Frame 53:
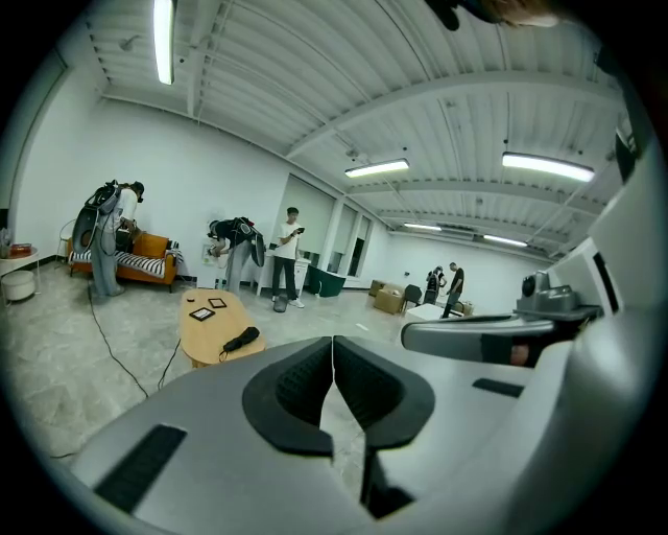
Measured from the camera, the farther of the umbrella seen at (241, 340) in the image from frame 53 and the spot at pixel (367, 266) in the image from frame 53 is the spot at pixel (367, 266) in the image from frame 53.
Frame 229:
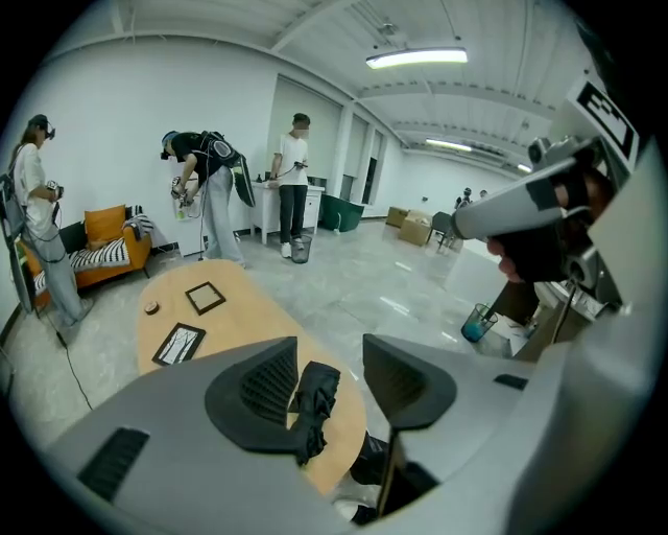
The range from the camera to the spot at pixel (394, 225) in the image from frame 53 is 5.51 m.
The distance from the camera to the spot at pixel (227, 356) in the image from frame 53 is 0.61 m.
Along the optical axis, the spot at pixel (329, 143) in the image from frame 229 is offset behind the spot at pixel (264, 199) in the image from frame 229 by 0.92 m.
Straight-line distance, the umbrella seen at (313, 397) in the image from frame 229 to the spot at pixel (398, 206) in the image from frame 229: 5.90 m.
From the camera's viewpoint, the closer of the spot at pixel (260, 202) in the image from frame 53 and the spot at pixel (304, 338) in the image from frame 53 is the spot at pixel (304, 338) in the image from frame 53.
